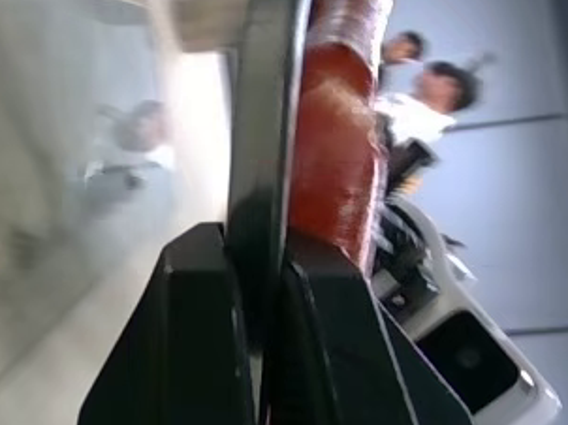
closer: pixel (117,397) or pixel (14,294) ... pixel (117,397)
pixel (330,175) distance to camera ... 0.102 m
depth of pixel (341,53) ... 0.120 m
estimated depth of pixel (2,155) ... 0.186 m
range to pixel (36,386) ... 0.198 m
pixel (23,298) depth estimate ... 0.194 m
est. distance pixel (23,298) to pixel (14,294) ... 0.006 m
